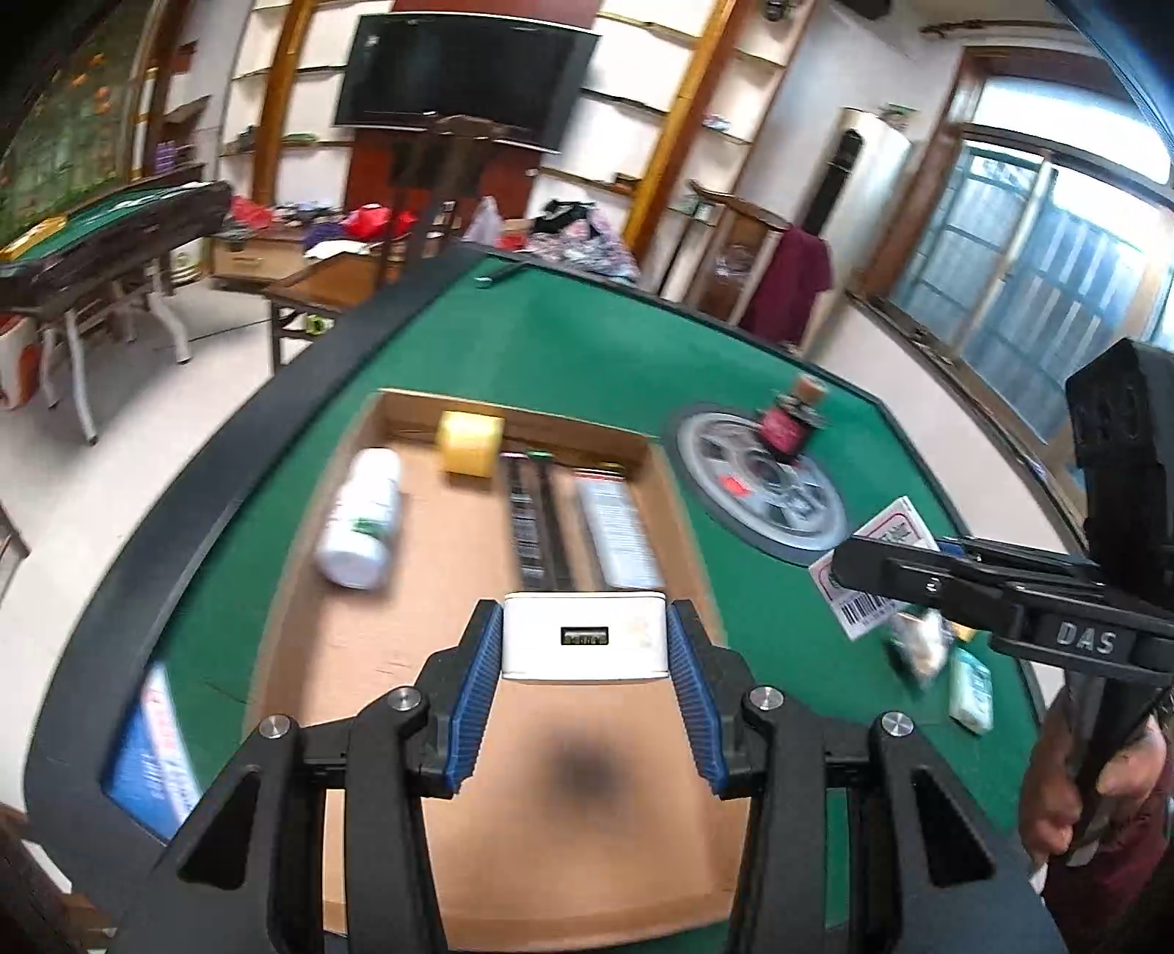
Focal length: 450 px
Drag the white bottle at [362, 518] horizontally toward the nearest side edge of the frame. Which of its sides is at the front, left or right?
Left.

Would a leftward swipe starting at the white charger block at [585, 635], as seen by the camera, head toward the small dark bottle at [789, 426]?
No.

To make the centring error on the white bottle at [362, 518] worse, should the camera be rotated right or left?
Right.

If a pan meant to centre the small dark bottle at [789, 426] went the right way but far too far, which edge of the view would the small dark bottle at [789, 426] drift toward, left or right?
Left.

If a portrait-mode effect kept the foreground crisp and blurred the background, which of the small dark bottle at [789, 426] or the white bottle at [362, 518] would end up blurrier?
The small dark bottle.

